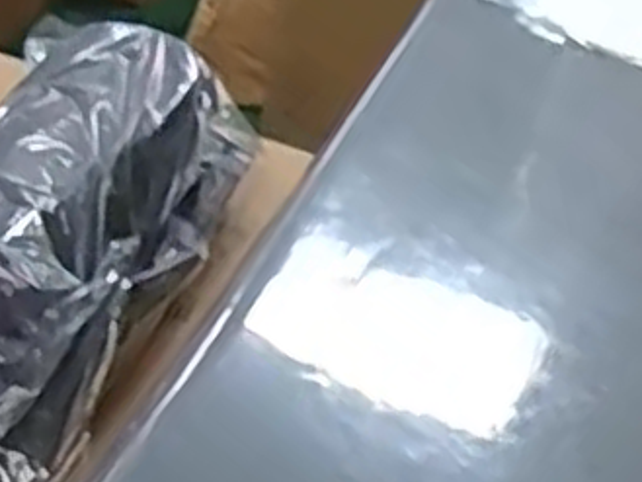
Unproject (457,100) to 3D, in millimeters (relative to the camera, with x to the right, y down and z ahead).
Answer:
(119, -124, 1138)

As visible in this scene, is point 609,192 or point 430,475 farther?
point 609,192

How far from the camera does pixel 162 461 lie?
2.511ft

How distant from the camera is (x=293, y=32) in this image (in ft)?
7.248

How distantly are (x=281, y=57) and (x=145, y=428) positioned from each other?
5.038 ft

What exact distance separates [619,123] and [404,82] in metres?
0.197

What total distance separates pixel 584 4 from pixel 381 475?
668 mm

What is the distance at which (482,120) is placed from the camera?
1.128 m

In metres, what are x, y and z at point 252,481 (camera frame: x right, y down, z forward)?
(-0.042, 0.147, 0.771)

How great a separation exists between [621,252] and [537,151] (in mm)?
117

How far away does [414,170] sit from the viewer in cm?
105.2

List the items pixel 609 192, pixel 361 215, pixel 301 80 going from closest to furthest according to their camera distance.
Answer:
pixel 361 215
pixel 609 192
pixel 301 80

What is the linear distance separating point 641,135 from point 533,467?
1.404 ft

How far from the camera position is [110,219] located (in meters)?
1.072

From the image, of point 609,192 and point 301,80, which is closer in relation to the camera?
point 609,192

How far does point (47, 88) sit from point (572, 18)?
1.708ft

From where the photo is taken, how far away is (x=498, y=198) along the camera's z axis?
106.1 centimetres

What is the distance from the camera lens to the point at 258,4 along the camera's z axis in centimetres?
234.3

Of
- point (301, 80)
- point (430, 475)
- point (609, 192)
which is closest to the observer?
point (430, 475)

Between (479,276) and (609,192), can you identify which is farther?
(609,192)

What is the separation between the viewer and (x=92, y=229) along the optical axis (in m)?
1.047

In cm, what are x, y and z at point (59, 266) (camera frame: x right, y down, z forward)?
(-21.4, 2.1, 101.8)

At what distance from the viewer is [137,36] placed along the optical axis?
124.1cm
